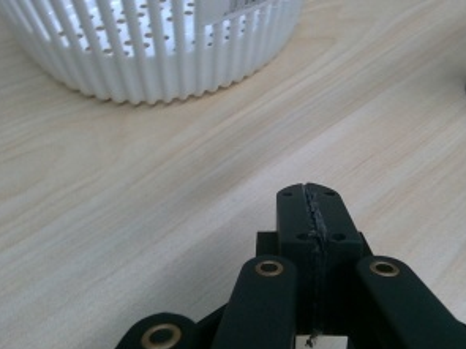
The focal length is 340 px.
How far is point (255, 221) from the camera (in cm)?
14.4
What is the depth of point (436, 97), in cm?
20.1
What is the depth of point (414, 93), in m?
0.20
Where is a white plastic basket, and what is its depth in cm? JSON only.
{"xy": [136, 51], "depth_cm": 13.2}
